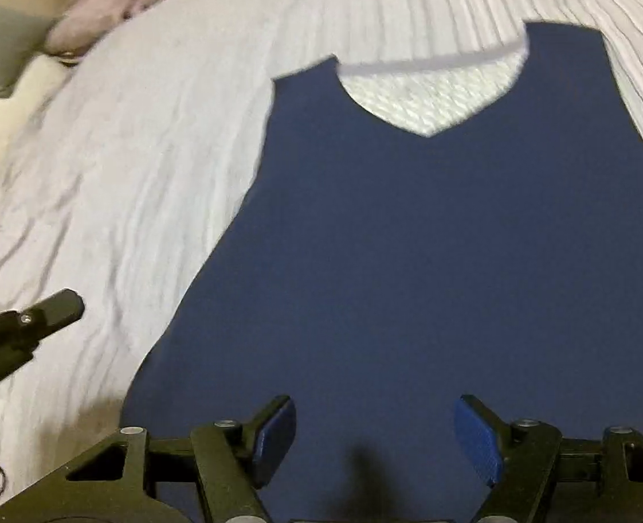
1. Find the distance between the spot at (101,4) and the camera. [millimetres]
Approximately 1012 mm
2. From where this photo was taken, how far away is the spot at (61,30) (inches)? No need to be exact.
Approximately 37 in
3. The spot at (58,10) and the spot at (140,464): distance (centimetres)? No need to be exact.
Approximately 141 cm
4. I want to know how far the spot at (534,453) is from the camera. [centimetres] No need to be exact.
Approximately 7 cm
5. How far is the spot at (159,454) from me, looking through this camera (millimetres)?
Approximately 83 mm
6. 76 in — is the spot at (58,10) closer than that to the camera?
Yes
